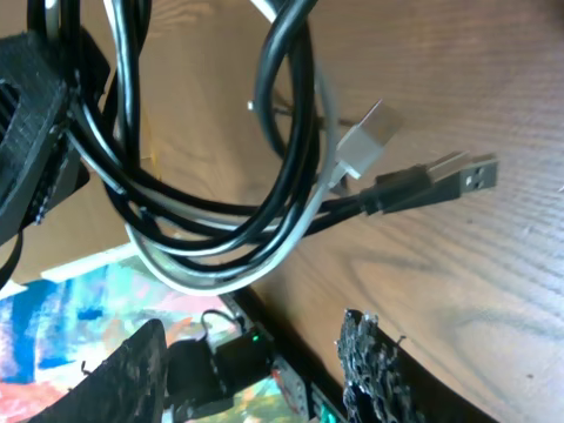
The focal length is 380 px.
The spot at pixel column 373, row 283 vs the spot at pixel column 408, row 52: is the first one nearer the camera? Write 1 for yes and 0 for no.
0

Which is nearer to the camera, would you say: the spot at pixel column 504, row 335 or the spot at pixel column 529, row 126?
The spot at pixel column 529, row 126.

The spot at pixel column 408, row 52 to the spot at pixel column 504, row 335, how far in inches? Roughly is fine.
Approx. 6 inches.

How far does the camera sit from the spot at pixel column 85, row 114 in inches? Roughly is fine.
Approx. 4 inches.

Need the farther of the spot at pixel column 450, row 47 and the spot at pixel column 401, row 356 from the camera.
The spot at pixel column 450, row 47.

Between the spot at pixel column 401, row 356 and the spot at pixel column 85, row 114, how far is it in inches? Roughly is fine.
Approx. 4 inches.

